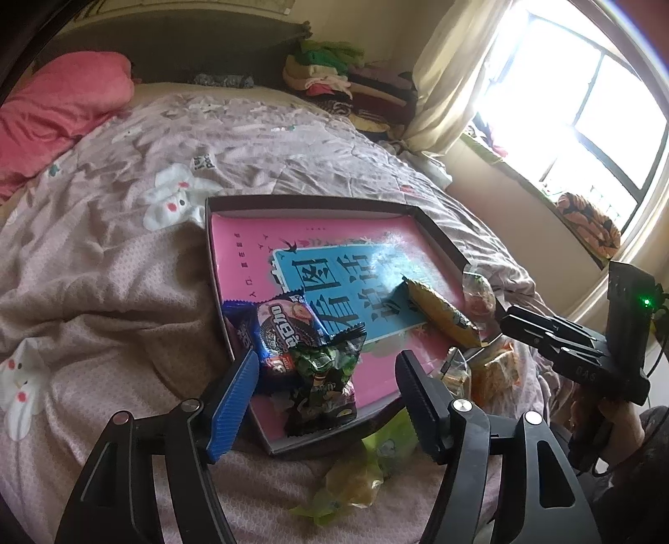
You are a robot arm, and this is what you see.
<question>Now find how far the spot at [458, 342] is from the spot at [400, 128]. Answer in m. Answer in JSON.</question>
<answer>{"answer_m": 1.854}</answer>
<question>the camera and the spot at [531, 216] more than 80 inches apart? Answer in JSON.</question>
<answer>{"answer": false}</answer>
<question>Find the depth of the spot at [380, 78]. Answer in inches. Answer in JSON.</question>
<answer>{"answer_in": 55.2}</answer>
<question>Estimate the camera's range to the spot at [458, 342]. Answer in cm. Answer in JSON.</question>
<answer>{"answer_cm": 24.4}</answer>
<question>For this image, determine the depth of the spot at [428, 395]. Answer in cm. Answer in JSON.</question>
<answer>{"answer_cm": 7.8}</answer>
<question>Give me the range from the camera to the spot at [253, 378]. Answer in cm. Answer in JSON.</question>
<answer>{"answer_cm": 10.3}</answer>
